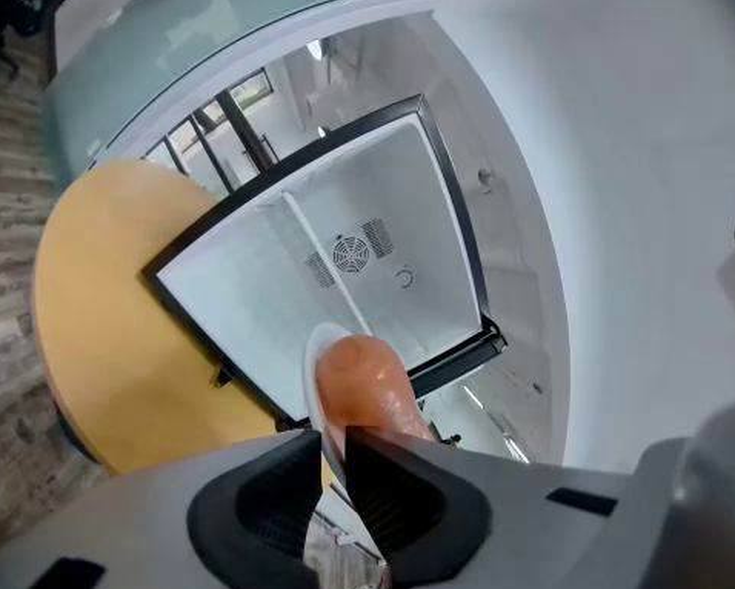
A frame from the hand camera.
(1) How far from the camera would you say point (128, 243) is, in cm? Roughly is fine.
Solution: 24 centimeters
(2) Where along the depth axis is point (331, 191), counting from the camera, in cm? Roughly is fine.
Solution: 44 centimeters
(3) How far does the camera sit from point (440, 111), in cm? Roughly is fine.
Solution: 190 centimeters
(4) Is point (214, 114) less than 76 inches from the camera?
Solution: no
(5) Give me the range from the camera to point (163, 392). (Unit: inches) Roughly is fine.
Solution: 8 inches
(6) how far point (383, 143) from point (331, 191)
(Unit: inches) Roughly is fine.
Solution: 6 inches
